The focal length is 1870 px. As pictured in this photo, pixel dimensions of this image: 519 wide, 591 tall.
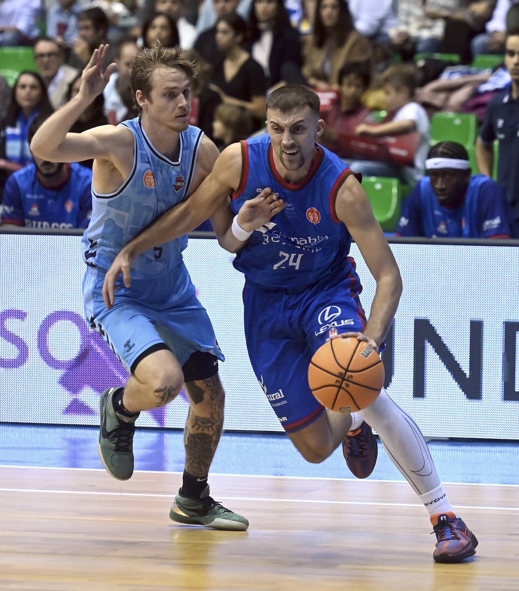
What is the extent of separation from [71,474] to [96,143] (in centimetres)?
317

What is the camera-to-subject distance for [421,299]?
39.9ft

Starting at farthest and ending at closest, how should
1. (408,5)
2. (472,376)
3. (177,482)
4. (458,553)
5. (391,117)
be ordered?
(408,5)
(391,117)
(472,376)
(177,482)
(458,553)

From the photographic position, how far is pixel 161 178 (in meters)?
8.13

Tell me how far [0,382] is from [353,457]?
461cm

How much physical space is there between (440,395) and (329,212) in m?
4.63

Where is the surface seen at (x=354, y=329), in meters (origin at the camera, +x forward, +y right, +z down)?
(7.64, 0.39, 0.14)

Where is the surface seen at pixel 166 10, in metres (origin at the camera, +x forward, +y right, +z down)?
(18.98, -0.94, -2.89)

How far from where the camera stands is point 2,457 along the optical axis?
37.2 ft

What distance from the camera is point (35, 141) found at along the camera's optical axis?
769cm

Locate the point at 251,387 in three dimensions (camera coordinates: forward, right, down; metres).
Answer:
(12.43, -0.05, 0.61)

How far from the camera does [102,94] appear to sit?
17440 millimetres

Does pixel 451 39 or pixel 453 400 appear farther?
pixel 451 39

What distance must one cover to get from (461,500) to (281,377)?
1.81 metres

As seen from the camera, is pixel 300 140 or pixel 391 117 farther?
pixel 391 117

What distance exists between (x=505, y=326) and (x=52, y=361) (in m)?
3.07

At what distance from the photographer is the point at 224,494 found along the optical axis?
975 cm

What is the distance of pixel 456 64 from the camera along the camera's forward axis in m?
18.2

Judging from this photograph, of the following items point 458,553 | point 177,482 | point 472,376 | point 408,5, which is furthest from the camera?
point 408,5

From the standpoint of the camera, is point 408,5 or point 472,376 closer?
point 472,376

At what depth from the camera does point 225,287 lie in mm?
12454

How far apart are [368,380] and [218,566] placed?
95 cm

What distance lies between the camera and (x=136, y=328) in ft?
25.8
